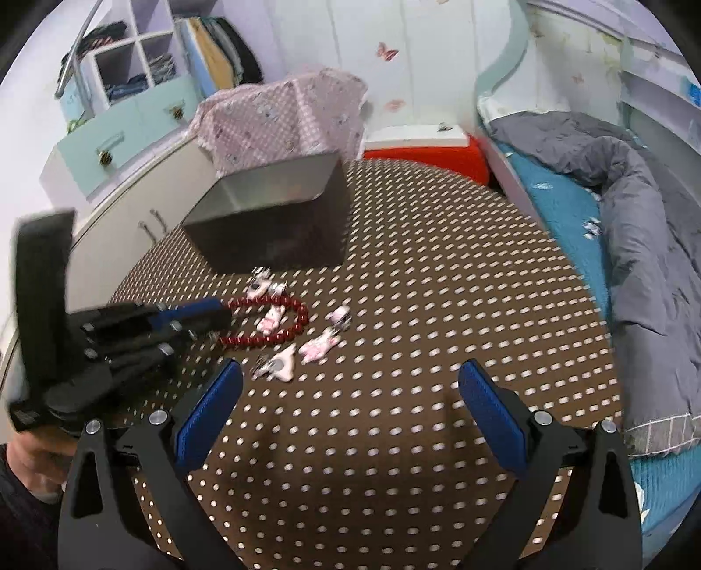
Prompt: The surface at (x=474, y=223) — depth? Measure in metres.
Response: About 0.235 m.

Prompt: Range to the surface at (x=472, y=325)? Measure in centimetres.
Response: About 16.7 cm.

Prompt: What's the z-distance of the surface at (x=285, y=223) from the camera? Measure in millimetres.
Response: About 196 mm.

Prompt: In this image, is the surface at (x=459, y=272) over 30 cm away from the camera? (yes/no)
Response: No.

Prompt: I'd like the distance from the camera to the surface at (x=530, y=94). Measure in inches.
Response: About 39.9 in.

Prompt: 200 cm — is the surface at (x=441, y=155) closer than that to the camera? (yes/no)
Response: Yes.

